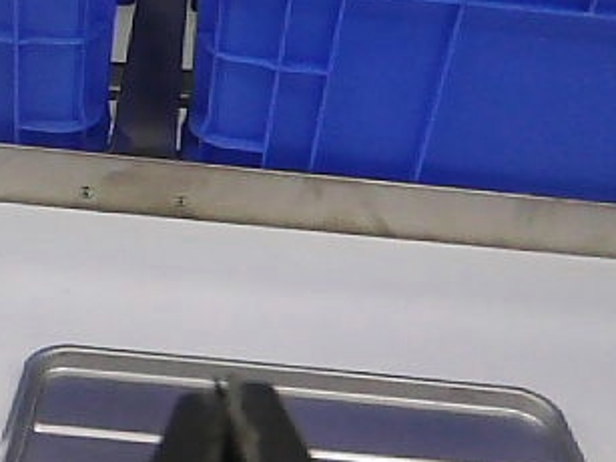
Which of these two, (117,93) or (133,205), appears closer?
(133,205)

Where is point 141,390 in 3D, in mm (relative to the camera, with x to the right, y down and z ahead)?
(-73, 70, 431)

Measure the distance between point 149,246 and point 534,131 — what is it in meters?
0.233

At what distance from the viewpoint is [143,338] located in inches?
18.60

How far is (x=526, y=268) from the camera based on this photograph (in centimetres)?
59.8

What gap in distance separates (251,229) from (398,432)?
0.625ft

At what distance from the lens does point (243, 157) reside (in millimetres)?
589

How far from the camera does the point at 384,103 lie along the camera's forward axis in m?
0.573

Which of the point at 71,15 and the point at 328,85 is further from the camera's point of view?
the point at 328,85

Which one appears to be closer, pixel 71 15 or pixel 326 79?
pixel 71 15

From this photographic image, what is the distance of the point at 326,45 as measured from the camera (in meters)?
0.548

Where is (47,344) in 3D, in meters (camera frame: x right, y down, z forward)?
(-0.122, 0.053, 0.454)

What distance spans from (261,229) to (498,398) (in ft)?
0.615

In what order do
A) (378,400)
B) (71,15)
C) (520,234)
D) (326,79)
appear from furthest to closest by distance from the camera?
(520,234)
(326,79)
(71,15)
(378,400)

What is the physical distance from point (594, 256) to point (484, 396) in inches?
7.93

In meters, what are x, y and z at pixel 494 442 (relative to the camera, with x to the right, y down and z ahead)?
(0.079, 0.091, 0.440)

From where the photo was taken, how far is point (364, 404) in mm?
449

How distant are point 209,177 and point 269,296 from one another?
94mm

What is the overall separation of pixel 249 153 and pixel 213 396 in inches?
19.08

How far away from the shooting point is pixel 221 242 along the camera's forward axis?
57.0 cm

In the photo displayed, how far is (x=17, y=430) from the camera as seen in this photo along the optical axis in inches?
15.41

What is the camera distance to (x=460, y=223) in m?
0.610

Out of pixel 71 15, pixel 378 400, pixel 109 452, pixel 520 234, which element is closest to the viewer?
pixel 109 452
